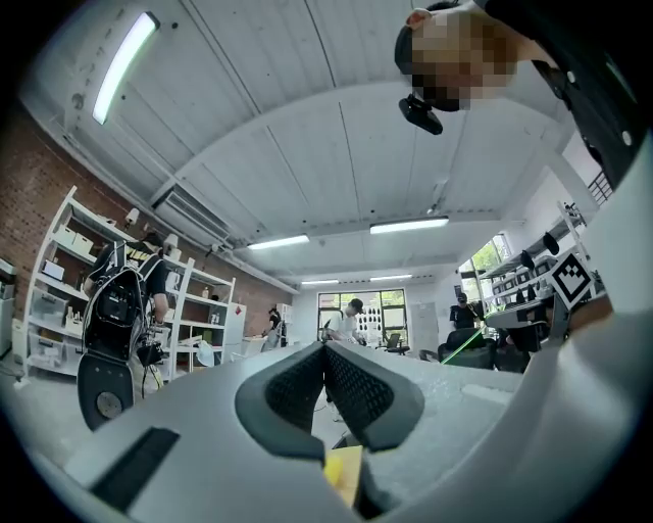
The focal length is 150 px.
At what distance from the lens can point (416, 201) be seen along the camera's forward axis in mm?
2147

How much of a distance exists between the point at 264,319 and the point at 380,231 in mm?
4615

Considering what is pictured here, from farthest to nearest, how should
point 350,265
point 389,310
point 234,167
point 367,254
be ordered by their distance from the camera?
point 389,310 → point 350,265 → point 367,254 → point 234,167

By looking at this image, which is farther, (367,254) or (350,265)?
(350,265)

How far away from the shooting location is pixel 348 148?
1.491 metres

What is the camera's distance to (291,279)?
5.469 m

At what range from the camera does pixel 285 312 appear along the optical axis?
229.00 inches

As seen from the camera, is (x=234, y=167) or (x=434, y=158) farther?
(x=234, y=167)

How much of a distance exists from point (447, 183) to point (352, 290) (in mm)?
5300

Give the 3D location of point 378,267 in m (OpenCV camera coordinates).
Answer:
(1.526, 0.147, 4.432)

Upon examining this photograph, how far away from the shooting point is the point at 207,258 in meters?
3.088

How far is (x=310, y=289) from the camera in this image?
676.3cm

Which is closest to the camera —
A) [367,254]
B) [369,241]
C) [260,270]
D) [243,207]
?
[243,207]

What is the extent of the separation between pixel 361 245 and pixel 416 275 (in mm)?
3233

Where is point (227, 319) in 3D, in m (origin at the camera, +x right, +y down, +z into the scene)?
(-2.000, 1.147, 2.676)

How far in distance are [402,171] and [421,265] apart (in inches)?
126.98

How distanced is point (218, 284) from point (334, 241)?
8.906 feet

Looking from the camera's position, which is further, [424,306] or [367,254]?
[424,306]

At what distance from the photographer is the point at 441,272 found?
198.41 inches

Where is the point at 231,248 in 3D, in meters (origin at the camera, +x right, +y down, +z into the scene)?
(-2.256, -0.318, 3.291)

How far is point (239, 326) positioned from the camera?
300.1 centimetres

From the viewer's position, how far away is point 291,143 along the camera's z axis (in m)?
1.437

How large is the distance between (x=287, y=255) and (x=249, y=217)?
1695mm
